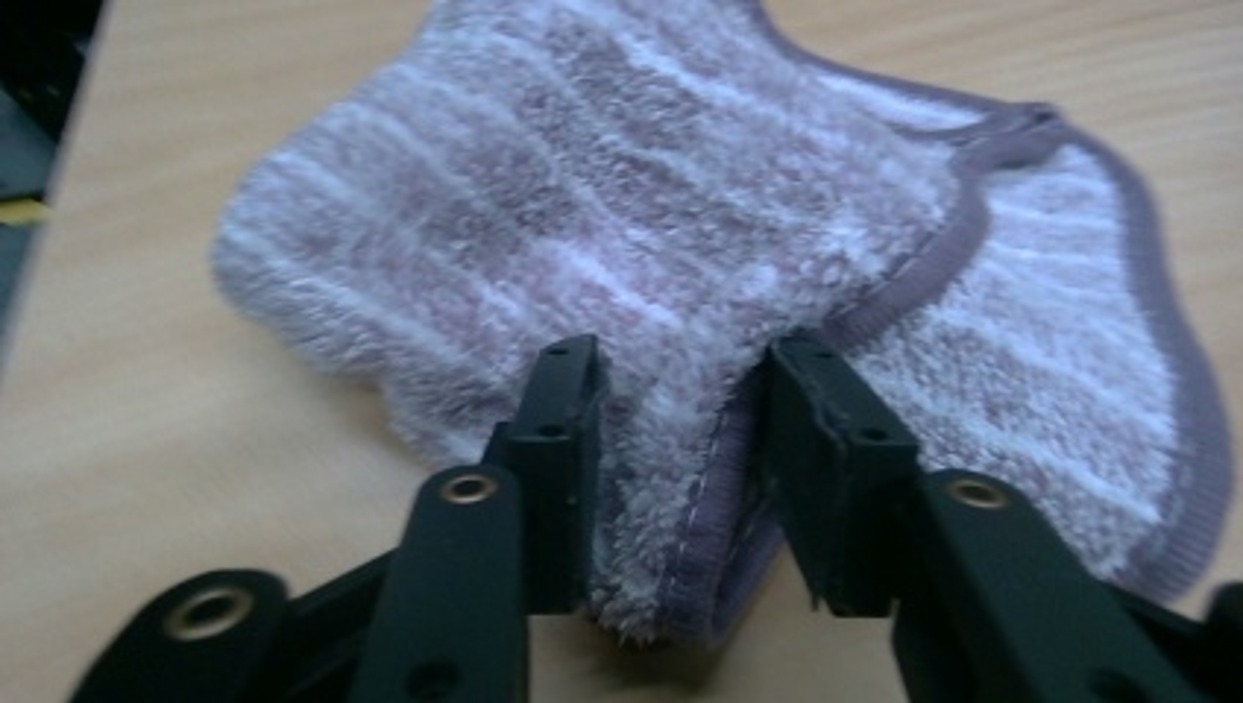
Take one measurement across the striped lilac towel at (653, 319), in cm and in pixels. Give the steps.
Actual size ≈ 16.5 cm
Edges: (259, 319), (1182, 319)
Apparent size = 1182 - 259 = 923 px
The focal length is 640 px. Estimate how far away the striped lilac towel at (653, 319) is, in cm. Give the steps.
Distance = focal length · actual size / apparent size = 640 · 16.5 / 923 = 11.4 cm
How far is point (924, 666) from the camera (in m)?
0.064
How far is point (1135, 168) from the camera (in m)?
0.151
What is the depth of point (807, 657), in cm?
10.2
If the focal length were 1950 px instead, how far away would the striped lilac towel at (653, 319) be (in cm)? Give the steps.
Distance = focal length · actual size / apparent size = 1950 · 16.5 / 923 = 34.9 cm
